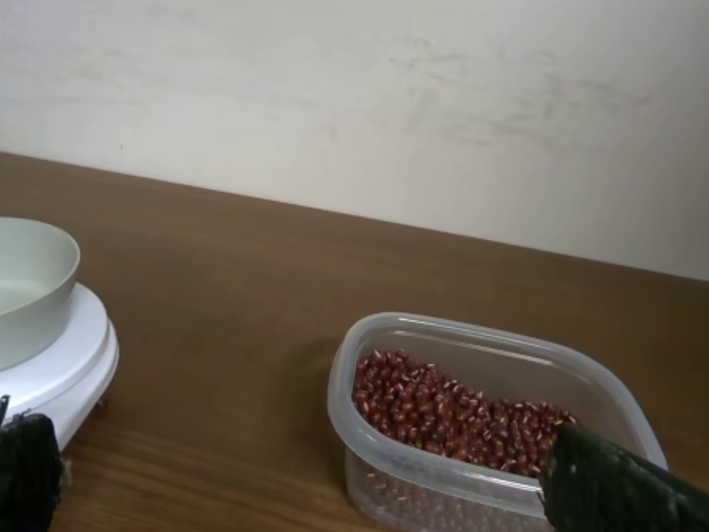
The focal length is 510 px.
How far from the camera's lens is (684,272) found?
0.63 metres

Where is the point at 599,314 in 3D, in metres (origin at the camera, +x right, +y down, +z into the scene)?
(0.237, 0.047, 0.517)

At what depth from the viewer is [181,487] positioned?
271 millimetres

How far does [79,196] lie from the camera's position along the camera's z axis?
558 millimetres

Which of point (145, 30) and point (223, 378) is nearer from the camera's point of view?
point (223, 378)

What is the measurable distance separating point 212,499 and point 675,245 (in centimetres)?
58.0

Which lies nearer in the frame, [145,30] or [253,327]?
[253,327]

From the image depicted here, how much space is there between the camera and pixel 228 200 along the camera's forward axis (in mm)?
615

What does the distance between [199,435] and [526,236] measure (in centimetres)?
46.1

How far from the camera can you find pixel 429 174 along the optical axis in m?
0.60

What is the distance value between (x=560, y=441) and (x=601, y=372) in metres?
0.23

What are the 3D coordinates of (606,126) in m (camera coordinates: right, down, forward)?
(0.264, -0.148, 0.558)

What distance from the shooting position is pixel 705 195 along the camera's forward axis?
1.909 ft

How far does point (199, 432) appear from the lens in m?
0.30

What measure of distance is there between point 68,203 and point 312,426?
400 mm

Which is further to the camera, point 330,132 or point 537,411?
point 330,132

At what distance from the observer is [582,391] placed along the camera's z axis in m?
0.31
